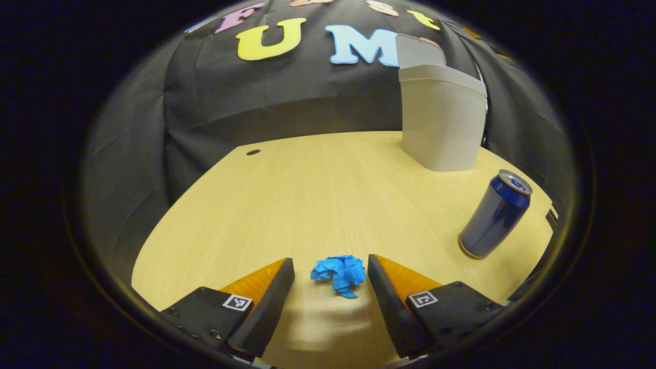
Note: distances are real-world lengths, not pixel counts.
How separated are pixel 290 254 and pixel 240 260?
0.072 metres

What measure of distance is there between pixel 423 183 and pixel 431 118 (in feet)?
0.567

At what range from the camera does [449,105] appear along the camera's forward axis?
23.1 cm

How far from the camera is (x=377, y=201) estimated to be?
26.5 cm

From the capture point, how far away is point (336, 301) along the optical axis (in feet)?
0.419

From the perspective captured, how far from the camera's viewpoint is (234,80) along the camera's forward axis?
50.3 centimetres

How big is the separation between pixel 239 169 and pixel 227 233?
11.18 inches

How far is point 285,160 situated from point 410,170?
338 mm

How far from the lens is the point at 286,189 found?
1.052 feet

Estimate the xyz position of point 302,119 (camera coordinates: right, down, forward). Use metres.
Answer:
(-0.113, -0.357, 0.673)

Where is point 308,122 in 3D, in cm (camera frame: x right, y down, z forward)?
(-8.3, -34.4, 68.5)

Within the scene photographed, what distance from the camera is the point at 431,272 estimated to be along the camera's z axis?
5.39 inches

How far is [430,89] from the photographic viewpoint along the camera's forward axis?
24.0 centimetres

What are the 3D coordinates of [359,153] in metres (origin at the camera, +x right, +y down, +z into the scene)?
(0.094, -0.119, 0.460)

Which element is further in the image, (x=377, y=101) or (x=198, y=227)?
(x=377, y=101)

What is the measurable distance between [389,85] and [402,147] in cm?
41.0

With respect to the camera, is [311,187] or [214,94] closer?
[311,187]

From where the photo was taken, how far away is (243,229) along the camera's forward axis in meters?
0.229

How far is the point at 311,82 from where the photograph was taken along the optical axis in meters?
0.565

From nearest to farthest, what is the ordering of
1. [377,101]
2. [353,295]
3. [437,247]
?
[353,295], [437,247], [377,101]

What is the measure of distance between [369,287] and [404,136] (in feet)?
1.512

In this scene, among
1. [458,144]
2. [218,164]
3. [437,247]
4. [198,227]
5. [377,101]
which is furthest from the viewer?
[377,101]

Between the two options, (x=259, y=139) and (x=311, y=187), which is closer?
(x=311, y=187)
